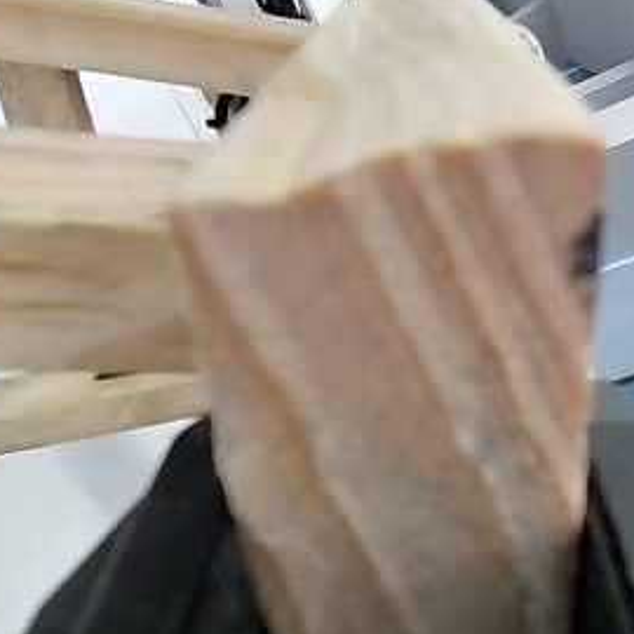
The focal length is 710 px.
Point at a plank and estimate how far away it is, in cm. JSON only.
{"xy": [381, 245], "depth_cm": 5.6}
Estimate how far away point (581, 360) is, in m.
0.06
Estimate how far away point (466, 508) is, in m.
0.06
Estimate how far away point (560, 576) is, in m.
0.07
